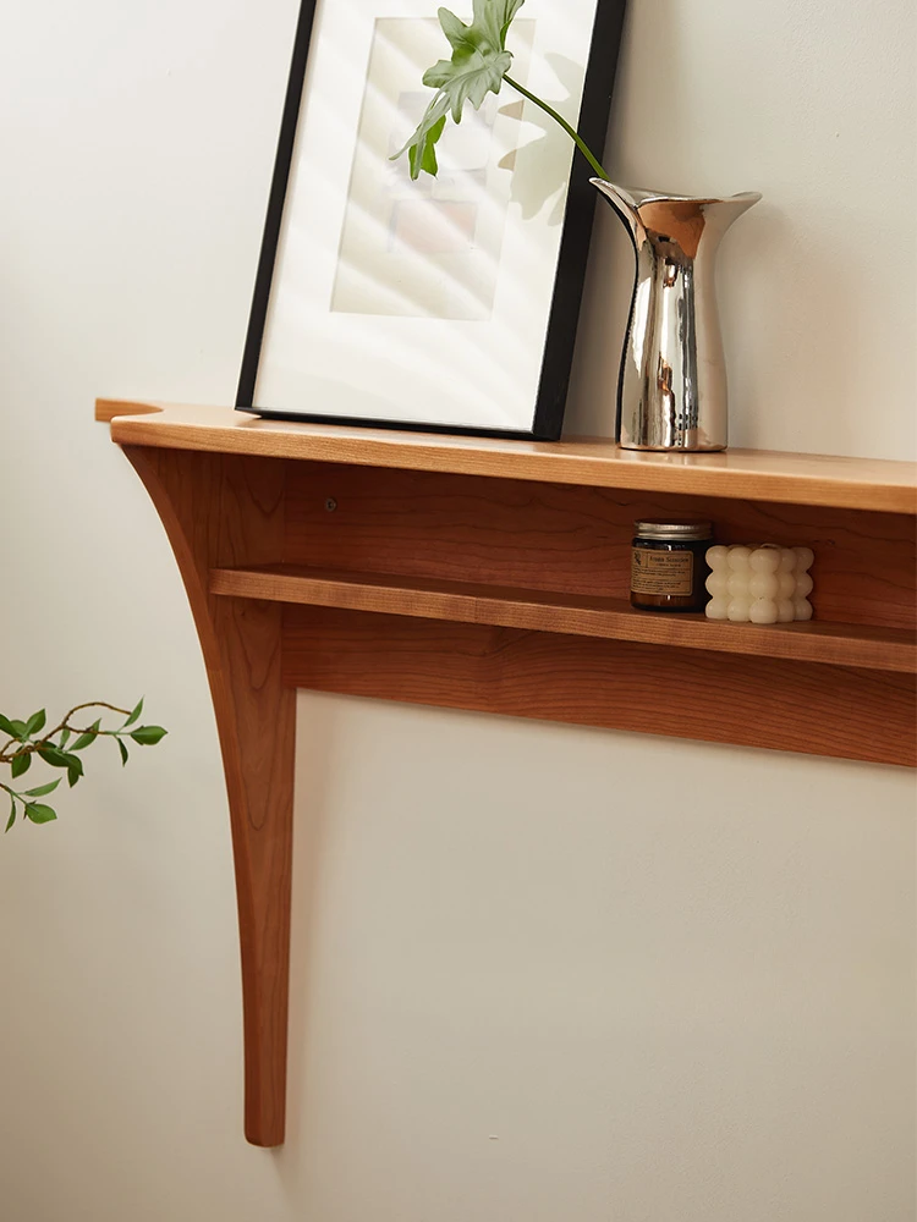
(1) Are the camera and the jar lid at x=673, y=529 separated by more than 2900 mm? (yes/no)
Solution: No.
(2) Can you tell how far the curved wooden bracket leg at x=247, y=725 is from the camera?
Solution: 157.7 cm.
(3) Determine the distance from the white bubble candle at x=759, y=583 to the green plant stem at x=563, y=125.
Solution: 32.9 cm.
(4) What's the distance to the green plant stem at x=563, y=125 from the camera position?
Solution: 135.7 cm.
